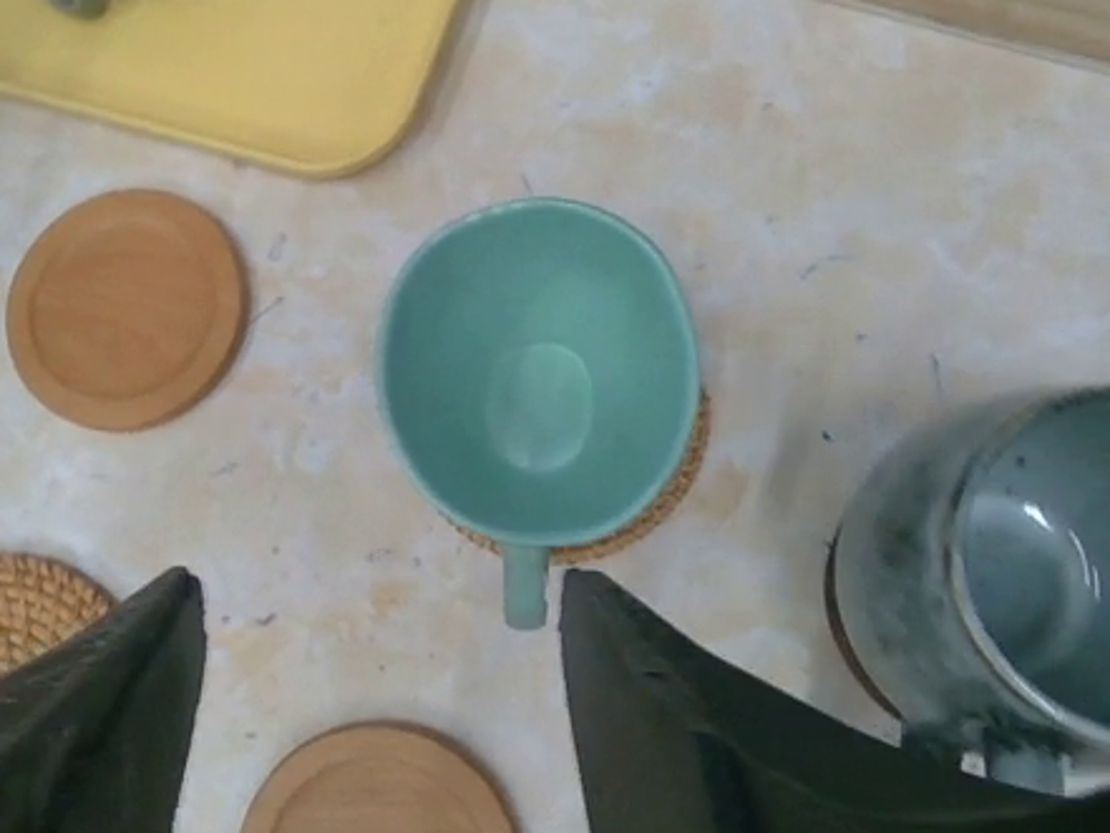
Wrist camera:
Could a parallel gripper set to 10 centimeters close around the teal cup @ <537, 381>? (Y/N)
Y
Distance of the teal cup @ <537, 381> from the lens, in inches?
12.5
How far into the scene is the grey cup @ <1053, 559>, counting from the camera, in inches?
11.2
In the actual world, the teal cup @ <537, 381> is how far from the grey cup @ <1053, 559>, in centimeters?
16.0
